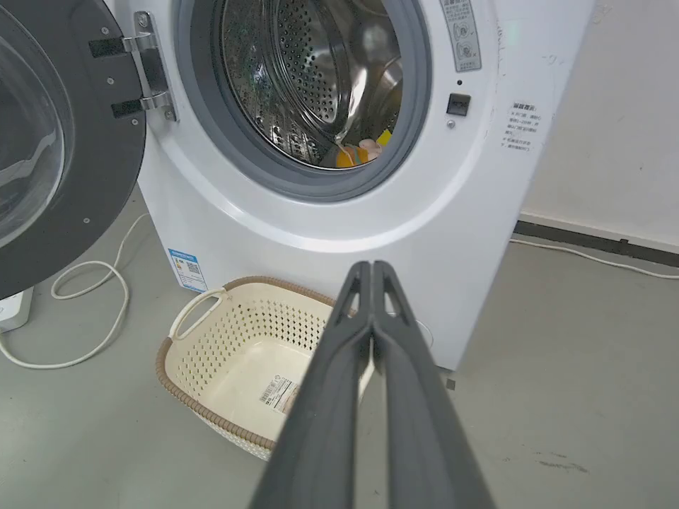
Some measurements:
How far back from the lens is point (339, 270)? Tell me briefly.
Roughly 56.1 cm from the viewpoint.

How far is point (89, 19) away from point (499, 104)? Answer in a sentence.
I get 46.4 cm.

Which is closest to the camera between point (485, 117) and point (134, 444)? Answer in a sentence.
Point (485, 117) is closest.

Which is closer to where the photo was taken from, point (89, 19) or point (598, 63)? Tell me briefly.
Point (89, 19), I think.

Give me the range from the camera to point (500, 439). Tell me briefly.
About 55.2 cm.

